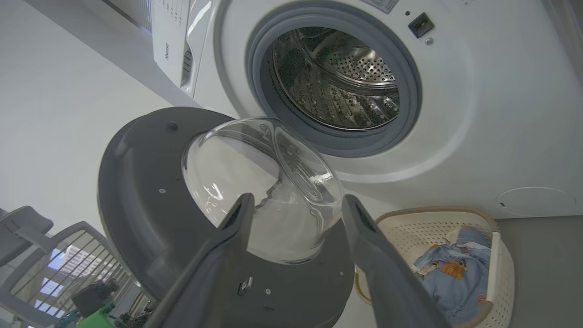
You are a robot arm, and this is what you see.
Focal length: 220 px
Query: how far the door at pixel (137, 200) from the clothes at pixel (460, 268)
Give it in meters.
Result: 0.498 m
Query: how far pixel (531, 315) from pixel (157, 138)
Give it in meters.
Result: 0.629 m
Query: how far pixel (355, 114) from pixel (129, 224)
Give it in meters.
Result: 0.481 m
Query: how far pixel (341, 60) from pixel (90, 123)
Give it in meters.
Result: 1.175 m
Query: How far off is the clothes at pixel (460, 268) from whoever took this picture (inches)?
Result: 14.9 in
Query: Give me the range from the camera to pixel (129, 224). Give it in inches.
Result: 9.0 in
